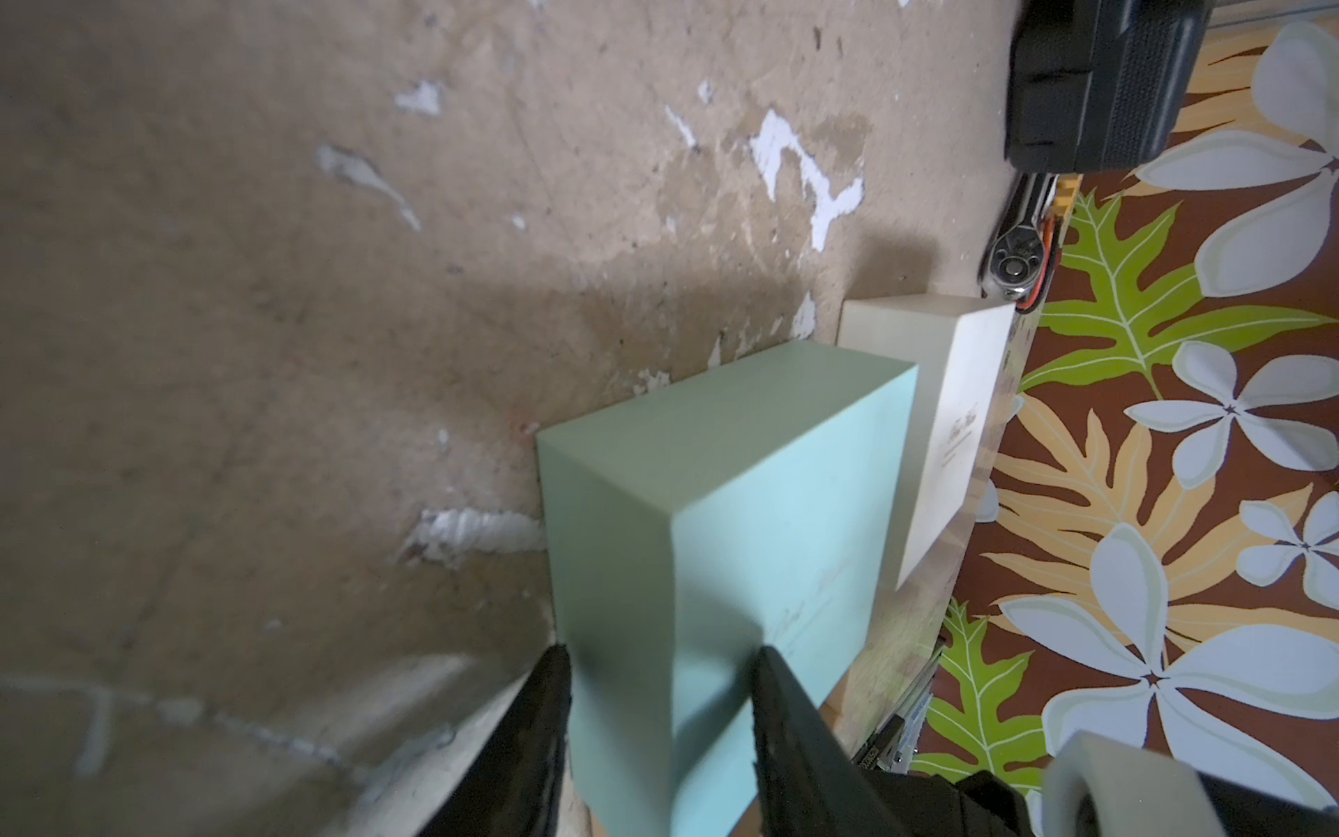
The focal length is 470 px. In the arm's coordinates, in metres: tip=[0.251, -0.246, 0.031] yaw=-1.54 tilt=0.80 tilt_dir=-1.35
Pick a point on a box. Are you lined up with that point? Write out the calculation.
Box: at (718, 489)
Going straight down, the gripper lands at: (664, 676)
Gap right in the image ≈ -0.003 m
Gap up in the image ≈ 0.046 m
Image right, in the arm's axes = (cos(yaw), sin(yaw)) = (cos(-1.54), sin(-1.54)) = (0.031, -1.000)
Image up, in the arm's axes = (-sin(yaw), cos(yaw)) = (1.000, 0.031)
Move = gap right · image right + gap up · image up = -0.003 · (0.031, -1.000) + 0.046 · (1.000, 0.031) = (0.046, 0.004) m
Goal = tip + move = (0.251, -0.246) + (0.046, 0.004) = (0.297, -0.242) m
Distance to move = √(0.046² + 0.004²) = 0.046 m
Lined up (within 0.02 m)? 0.046 ≥ 0.02, so no
